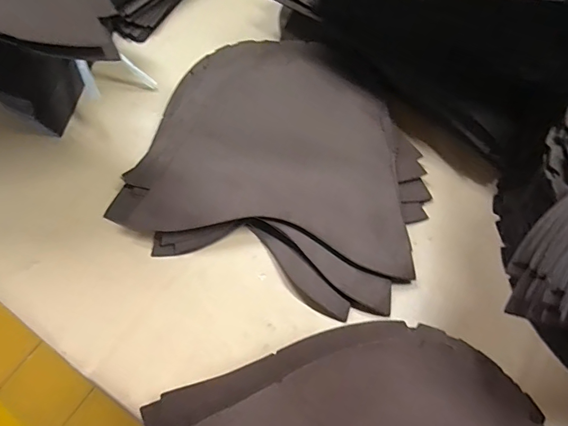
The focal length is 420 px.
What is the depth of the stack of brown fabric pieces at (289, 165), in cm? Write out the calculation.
Edge pixels: (121, 175), (415, 278)
Physical span ≈ 31.4 cm
Span in pixels = √((415 − 121)² + (278 − 175)²) = 312 px
Depth = focal length × physical span ÷ span in pixels = 420 × 31.4 ÷ 312 = 42.3 cm
